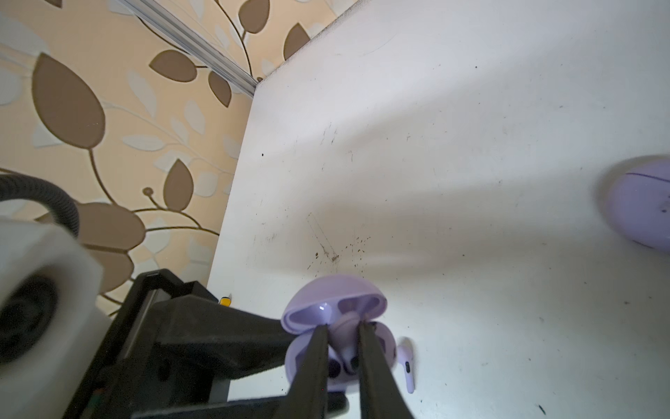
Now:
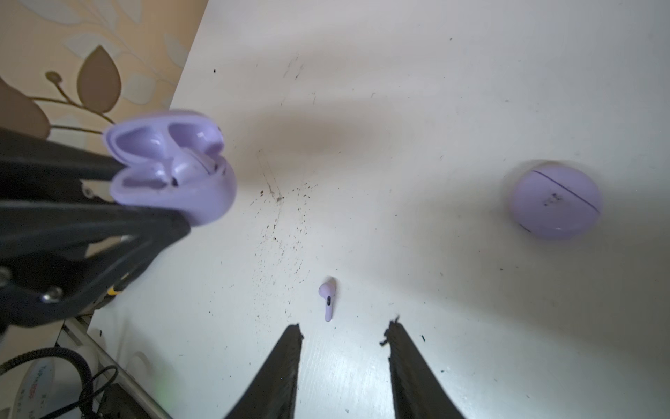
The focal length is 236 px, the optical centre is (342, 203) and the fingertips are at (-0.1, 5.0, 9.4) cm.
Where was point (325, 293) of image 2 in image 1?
[401, 358]
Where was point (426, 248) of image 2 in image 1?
[512, 289]
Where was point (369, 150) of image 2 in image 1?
[416, 192]
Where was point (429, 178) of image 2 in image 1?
[493, 207]
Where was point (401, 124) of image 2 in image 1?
[444, 158]
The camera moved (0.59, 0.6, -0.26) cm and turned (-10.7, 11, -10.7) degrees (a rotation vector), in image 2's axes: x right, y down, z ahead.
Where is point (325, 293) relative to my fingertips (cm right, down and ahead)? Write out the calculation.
In image 1: (401, 358)
Lens distortion: small, but non-square pixels can throw off triangulation
Estimated depth ≈ 22.2 cm
Right of the camera ≈ -1.7 cm
Down from the camera ≈ 8.0 cm
From the fingertips = (right, down, depth) − fingertips = (-1.7, 8.0, 22.2) − (-0.1, 5.0, 9.4) = (-1.6, 3.0, 12.8) cm
If I closed now, would that point be between the fingertips? no
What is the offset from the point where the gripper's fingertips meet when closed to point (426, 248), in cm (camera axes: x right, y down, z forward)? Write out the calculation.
In image 1: (512, 289)
Lens distortion: small
With the camera's turn undone = (512, 289) rotated by (10.7, -11, 10.7) degrees = (433, 257)
Disparity in y = 257 − 248 = 9 px, too small to triangulate
Estimated depth ≈ 20.6 cm
Right of the camera ≈ 7.3 cm
Down from the camera ≈ 3.7 cm
From the fingertips = (right, down, depth) − fingertips = (7.3, 3.7, 20.6) − (-0.1, 5.0, 9.4) = (7.4, -1.3, 11.2) cm
If I closed now, would that point be between the fingertips? no
